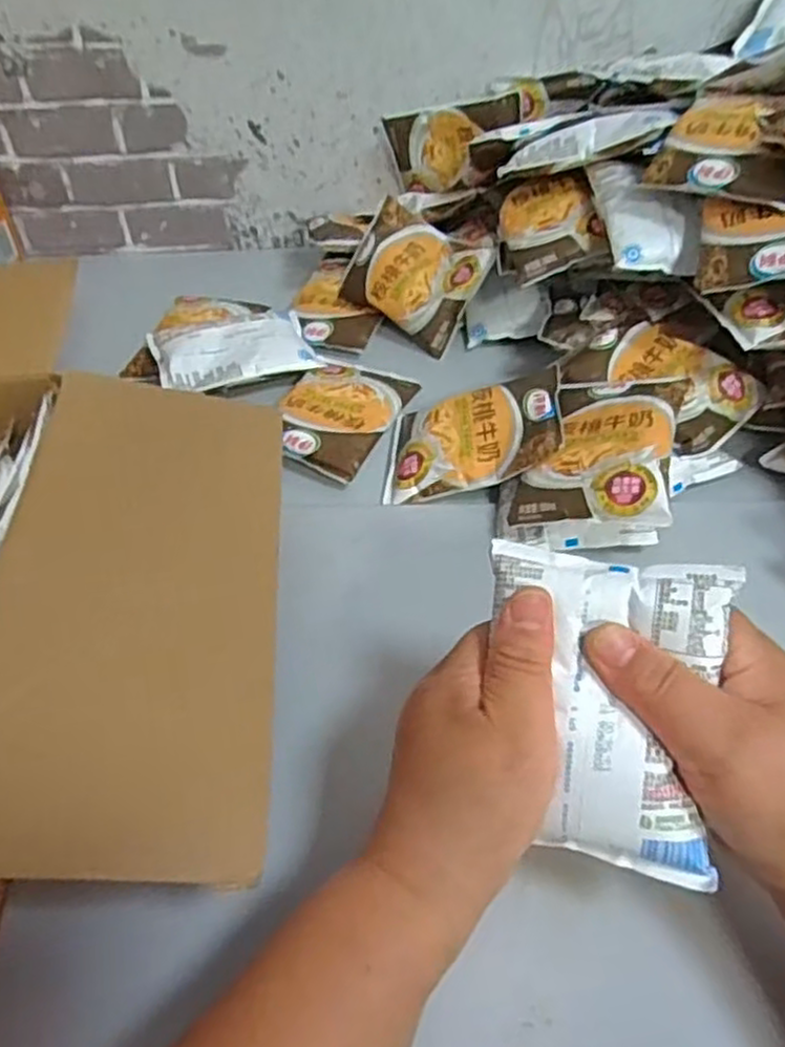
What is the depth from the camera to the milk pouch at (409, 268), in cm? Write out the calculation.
Edges: (480, 221), (414, 343)
Physical span across the view ≈ 12.2 cm
Span in pixels = √((480 − 414)² + (343 − 221)²) = 139 px
Focal length ≈ 760 px
Distance from the camera = focal length × physical span / span in pixels = 760 × 12.2 / 139 = 66.7 cm
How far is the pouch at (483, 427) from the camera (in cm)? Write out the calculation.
Edges: (387, 470), (561, 419)
Physical span across the view ≈ 13.1 cm
Span in pixels = √((561 − 387)² + (470 − 419)²) = 181 px
Distance from the camera = focal length × physical span / span in pixels = 760 × 13.1 / 181 = 55.0 cm
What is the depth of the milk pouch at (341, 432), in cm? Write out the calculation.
Edges: (395, 374), (322, 476)
Physical span across the view ≈ 9.6 cm
Span in pixels = √((395 − 322)² + (476 − 374)²) = 125 px
Distance from the camera = focal length × physical span / span in pixels = 760 × 9.6 / 125 = 58.4 cm
